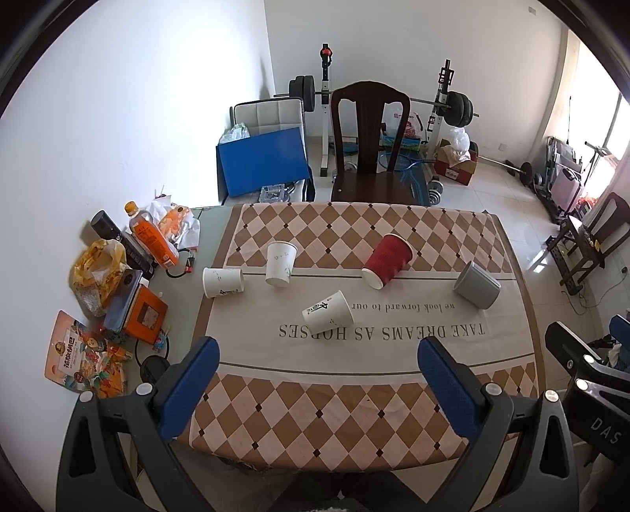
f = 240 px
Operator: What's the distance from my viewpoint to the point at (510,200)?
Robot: roughly 1.82 m
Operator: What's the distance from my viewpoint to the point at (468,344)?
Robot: roughly 0.46 m
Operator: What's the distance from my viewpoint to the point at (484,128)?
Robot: roughly 1.84 m
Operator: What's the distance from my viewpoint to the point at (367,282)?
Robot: roughly 0.56 m
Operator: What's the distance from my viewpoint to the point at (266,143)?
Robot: roughly 1.12 m
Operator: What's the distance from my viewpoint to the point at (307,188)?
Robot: roughly 1.38 m
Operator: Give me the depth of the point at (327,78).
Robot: roughly 1.52 m
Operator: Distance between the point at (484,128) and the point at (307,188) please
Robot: roughly 2.20 m
